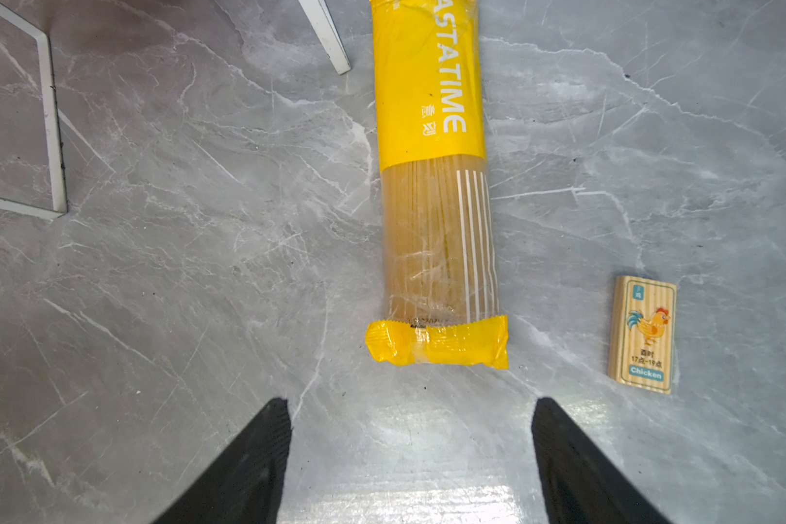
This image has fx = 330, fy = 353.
If a right-to-left scan line sweeps across the photo, does it pass the gripper after or before the small wooden chicken card located at <645, 299>? Answer: After.
Would swinging the camera right bring the small wooden chicken card located at <645, 299> closer to the middle of the image? Answer: Yes.
